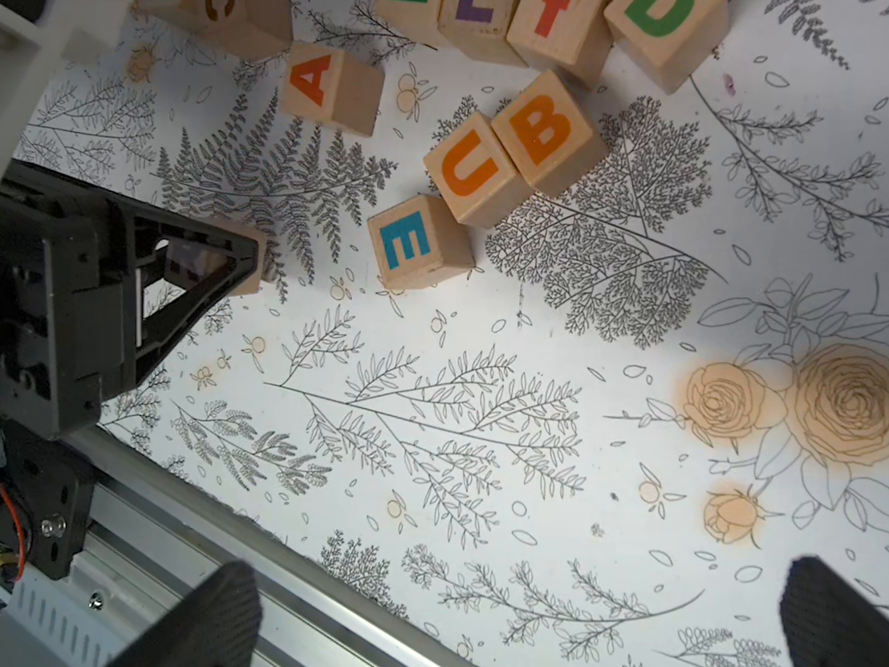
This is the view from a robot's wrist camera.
<question>Teleop check — nudging the hand 17 centimeters forward, would it still be short of the white flower-print table cover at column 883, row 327?
a. No
b. Yes</question>
<answer>a. No</answer>
<question>fingertips to the pale block at column 669, row 22 under 23 centimeters?
a. No
b. Yes</question>
<answer>b. Yes</answer>
<question>If you want to line up with the white flower-print table cover, is it a left or a right move?
a. left
b. right</question>
<answer>b. right</answer>
